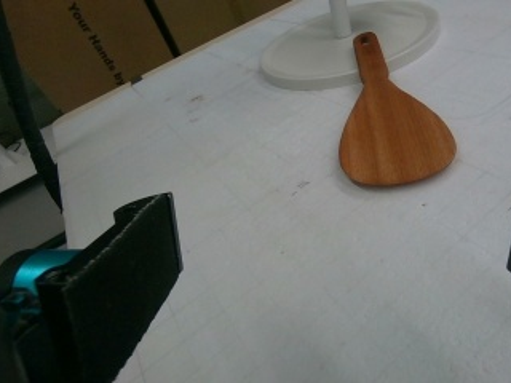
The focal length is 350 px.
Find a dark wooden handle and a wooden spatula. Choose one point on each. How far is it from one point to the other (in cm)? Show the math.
Dark wooden handle: pixel (372, 69), depth: about 30.4 cm
Wooden spatula: pixel (396, 144), depth: about 23.2 cm
Difference across the image: about 7.6 cm
Depth difference = 30.4 - 23.2 = 7.2 cm
Distance = sqrt(difference across the image^2 + depth difference^2) = sqrt(7.6^2 + 7.2^2) = 10.5 cm
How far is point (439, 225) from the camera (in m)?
0.19
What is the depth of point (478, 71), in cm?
28.8
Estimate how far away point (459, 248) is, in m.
0.17
